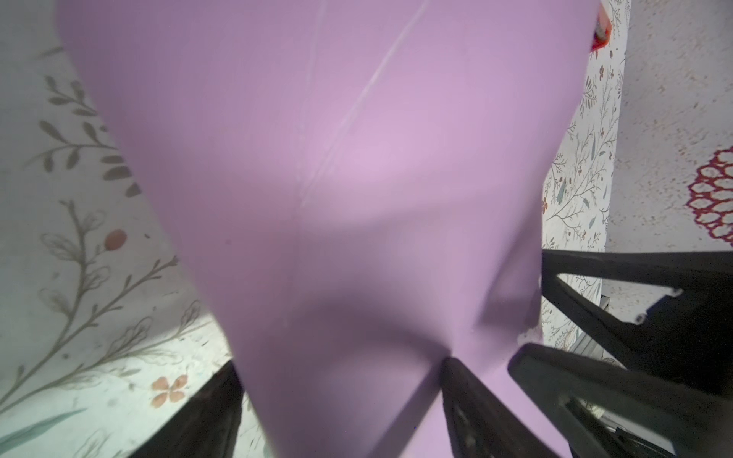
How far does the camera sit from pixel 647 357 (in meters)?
0.121

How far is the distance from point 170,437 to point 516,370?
0.107 metres

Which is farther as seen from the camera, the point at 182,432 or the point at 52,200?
the point at 52,200

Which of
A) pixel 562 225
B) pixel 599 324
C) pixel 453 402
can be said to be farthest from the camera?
pixel 562 225

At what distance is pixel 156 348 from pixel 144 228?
0.158 ft

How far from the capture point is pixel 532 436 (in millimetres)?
59

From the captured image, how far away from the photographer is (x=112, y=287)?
9.8 centimetres

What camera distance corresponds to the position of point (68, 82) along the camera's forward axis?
3.37 inches

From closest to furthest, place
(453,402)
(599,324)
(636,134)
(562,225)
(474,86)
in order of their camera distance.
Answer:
(474,86)
(453,402)
(599,324)
(562,225)
(636,134)

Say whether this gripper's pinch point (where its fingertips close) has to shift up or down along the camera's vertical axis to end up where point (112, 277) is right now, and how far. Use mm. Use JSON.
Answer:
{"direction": "up", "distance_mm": 33}

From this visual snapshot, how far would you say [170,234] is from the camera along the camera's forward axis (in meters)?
0.105

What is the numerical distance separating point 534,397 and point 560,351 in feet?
0.064

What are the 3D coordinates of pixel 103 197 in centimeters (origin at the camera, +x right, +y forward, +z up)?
(-8.8, 9.4, 1.0)

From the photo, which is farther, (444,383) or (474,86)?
(444,383)

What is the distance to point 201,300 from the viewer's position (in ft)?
0.377

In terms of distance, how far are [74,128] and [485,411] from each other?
0.499 feet

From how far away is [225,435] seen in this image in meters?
0.080

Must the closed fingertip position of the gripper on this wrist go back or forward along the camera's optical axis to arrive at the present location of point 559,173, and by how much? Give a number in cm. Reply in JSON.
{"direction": "forward", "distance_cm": 21.4}

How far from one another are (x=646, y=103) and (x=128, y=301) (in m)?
0.695

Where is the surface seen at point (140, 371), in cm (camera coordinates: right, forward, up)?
(-8.5, 10.6, -5.6)

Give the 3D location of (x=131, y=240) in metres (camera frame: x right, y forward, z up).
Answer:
(-0.083, 0.100, -0.005)

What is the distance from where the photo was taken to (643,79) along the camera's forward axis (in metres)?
0.416

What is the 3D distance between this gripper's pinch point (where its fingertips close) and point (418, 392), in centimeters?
2.7

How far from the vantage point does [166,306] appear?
0.355 ft

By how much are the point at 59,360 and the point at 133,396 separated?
29 mm

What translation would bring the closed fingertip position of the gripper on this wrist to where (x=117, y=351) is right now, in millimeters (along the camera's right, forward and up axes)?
(-89, 7, 5)

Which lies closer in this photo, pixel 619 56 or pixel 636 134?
pixel 619 56
